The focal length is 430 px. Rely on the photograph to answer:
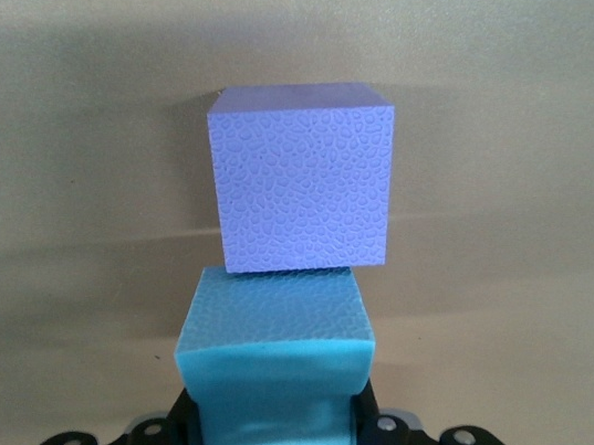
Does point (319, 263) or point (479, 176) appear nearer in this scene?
point (319, 263)

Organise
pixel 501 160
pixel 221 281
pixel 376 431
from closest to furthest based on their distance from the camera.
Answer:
pixel 376 431 → pixel 221 281 → pixel 501 160

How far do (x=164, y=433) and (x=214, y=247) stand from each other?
0.122 metres

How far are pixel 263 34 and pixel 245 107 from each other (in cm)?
5.5

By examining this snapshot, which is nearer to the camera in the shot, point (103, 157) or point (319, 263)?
point (319, 263)

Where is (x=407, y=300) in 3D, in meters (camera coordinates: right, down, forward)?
(0.065, 0.046, 0.247)

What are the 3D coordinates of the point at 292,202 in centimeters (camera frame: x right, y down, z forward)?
(-0.1, -0.7, 15.2)

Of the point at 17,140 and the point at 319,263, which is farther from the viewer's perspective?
the point at 17,140

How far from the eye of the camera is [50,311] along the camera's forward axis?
242mm

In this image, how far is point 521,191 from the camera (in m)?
0.217

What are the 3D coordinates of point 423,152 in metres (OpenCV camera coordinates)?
(0.061, -0.034, 0.207)

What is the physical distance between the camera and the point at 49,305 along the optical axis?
240 mm

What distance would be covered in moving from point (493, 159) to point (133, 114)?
0.566 ft

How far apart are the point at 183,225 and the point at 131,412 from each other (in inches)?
5.76

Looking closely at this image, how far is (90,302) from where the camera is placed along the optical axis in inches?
9.44

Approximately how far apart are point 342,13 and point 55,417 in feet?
0.974

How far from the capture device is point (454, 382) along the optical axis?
27.8cm

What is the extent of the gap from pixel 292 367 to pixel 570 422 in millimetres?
286

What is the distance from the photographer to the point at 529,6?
17.9 cm

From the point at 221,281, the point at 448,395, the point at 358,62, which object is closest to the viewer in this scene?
the point at 221,281

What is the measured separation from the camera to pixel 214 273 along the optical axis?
16.8 centimetres

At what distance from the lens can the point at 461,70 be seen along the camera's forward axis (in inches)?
7.49

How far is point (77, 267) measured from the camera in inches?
9.04
